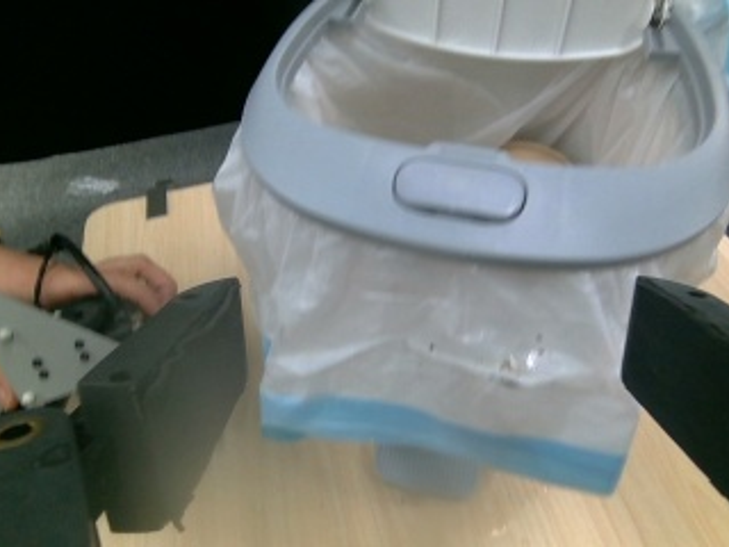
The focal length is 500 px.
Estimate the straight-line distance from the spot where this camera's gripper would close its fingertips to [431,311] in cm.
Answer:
6.0

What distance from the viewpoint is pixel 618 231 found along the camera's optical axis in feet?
0.469

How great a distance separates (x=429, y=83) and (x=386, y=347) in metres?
0.173

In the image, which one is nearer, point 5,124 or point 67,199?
point 5,124

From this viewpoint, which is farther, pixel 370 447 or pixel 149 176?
pixel 149 176

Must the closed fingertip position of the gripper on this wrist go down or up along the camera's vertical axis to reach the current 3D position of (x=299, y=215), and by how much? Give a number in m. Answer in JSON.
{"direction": "up", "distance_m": 0.026}

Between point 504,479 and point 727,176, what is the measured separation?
0.817 ft

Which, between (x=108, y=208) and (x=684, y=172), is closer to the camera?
(x=684, y=172)

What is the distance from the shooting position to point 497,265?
5.72 inches

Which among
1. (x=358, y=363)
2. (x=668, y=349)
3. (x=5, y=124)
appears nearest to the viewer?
(x=668, y=349)

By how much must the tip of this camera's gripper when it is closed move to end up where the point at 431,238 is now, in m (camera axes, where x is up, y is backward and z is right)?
(0.017, -0.036, 0.005)

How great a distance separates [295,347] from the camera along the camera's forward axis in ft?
0.637

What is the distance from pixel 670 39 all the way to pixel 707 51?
0.89 inches

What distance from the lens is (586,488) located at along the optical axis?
0.549ft

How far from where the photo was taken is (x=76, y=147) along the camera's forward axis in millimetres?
1381

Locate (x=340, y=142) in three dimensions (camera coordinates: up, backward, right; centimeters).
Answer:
(4.5, -16.9, -0.8)

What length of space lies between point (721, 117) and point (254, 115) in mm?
173

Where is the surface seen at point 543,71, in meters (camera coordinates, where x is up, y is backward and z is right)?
(0.110, -0.264, 0.098)

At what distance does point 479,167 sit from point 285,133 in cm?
6.9

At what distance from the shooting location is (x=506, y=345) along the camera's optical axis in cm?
16.3

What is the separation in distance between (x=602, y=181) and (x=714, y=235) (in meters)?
0.046

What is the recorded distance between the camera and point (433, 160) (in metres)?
0.160

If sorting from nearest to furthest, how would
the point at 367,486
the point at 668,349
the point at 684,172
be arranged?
1. the point at 668,349
2. the point at 684,172
3. the point at 367,486

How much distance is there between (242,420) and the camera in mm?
374

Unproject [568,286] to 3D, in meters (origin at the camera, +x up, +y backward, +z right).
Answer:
(-0.004, -0.147, 0.062)

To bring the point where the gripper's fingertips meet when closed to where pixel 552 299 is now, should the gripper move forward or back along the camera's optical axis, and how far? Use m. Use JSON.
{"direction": "forward", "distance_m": 0.040}

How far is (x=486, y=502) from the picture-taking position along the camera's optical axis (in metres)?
0.326
